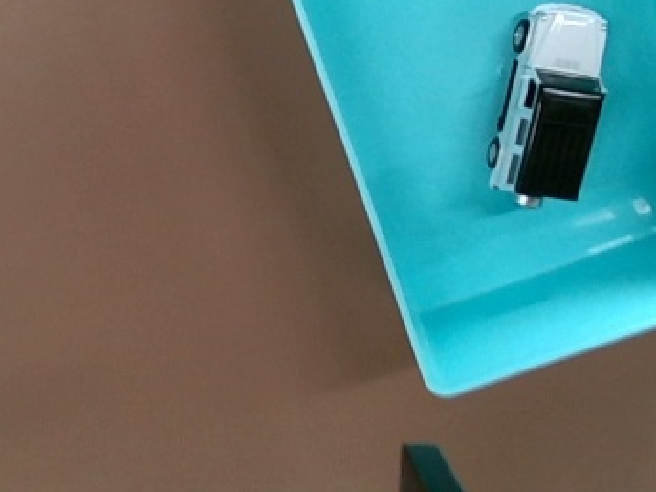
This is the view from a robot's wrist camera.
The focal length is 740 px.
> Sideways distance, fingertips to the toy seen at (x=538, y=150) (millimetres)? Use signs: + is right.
201
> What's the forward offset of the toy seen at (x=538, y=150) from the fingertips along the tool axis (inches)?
12.0
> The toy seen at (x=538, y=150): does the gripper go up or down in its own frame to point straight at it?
up
